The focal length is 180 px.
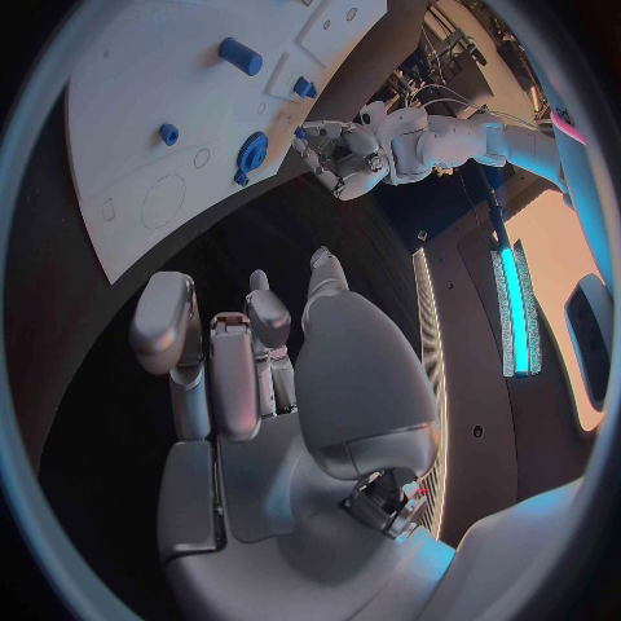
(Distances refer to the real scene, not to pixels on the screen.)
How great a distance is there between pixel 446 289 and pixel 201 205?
2.917 metres

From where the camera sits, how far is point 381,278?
5.257 feet

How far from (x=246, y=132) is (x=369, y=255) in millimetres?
1550

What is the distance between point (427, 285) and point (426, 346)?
3.069ft

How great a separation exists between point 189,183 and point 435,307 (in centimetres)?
282.0

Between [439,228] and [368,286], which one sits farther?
[439,228]

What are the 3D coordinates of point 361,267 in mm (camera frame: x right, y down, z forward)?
(464, -288, 1390)

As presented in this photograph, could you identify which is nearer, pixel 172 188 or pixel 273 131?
pixel 172 188

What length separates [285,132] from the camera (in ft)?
0.885

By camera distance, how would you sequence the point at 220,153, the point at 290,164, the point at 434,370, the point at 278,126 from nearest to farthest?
1. the point at 220,153
2. the point at 278,126
3. the point at 290,164
4. the point at 434,370

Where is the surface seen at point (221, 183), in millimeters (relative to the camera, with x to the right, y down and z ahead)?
(-133, -162, 231)

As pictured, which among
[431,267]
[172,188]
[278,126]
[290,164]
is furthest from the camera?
[431,267]

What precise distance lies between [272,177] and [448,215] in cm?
343.2

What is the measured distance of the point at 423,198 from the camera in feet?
7.671

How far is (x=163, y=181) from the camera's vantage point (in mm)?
131

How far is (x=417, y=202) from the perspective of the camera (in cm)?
241.3

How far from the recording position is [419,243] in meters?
2.821

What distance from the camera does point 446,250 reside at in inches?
91.45

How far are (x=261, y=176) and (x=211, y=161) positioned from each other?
0.598ft

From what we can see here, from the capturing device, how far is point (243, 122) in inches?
6.66

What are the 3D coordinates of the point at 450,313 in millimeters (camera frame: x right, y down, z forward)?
(1960, 37, 1874)

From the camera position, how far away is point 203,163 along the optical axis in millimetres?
168
